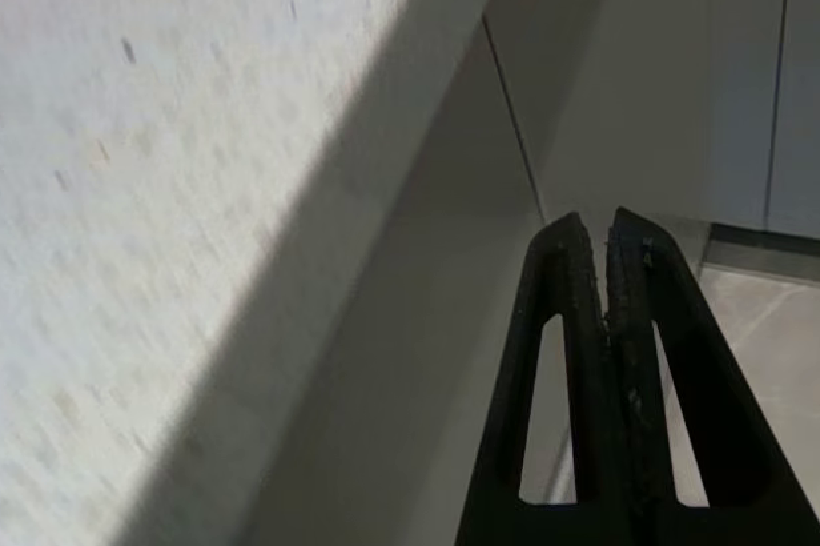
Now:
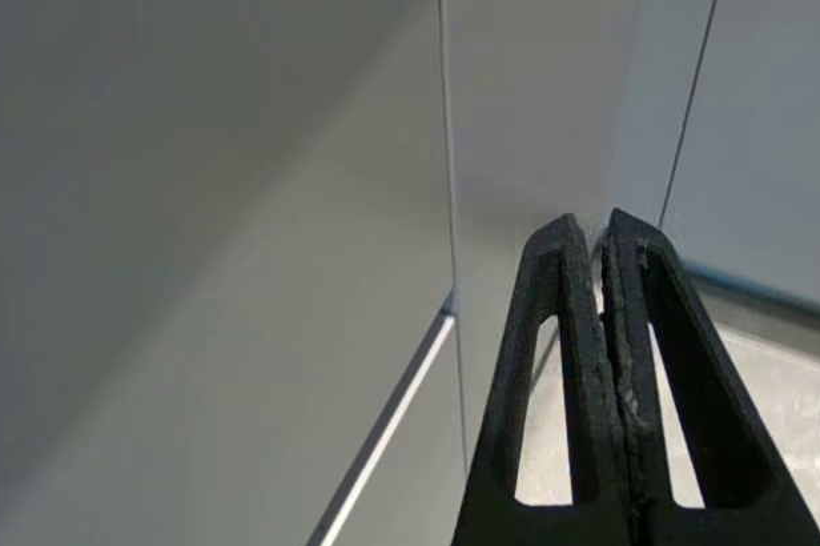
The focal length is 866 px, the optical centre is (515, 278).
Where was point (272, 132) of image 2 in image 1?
[443, 398]
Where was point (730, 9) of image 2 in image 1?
[800, 26]
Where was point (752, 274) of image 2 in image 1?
out of view
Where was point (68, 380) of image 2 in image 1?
out of view
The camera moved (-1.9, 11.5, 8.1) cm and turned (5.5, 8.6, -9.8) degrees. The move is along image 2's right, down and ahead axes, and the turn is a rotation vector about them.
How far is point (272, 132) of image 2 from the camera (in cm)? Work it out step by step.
Same point in image 1: (443, 398)
Lens distortion: small
Corrected for the turn = (443, 398) rotated by (-5.5, -8.6, 9.8) degrees = (280, 462)
Disparity in y = 462 - 132 = 330 px
Pixels from centre = 462 - 278 = 184 px
Depth = (focal length × move down - pixels from centre × move ahead) / disparity = (866 × 11.5 - 184 × 8.1) / 330 = (9959 - 1490.4) / 330 = 8468.6 / 330 = 25.7 cm
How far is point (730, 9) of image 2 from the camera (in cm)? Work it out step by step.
Same point in image 1: (800, 26)
Lens distortion: small
Corrected for the turn = (800, 26) rotated by (-5.5, -8.6, 9.8) degrees = (687, 160)
Disparity in y = 160 - 9 = 151 px
Pixels from centre = 160 - 278 = -118 px
Depth = (focal length × move down - pixels from centre × move ahead) / disparity = (866 × 11.5 - (-118) × 8.1) / 151 = (9959 - (-955.8)) / 151 = 10914.8 / 151 = 72.3 cm
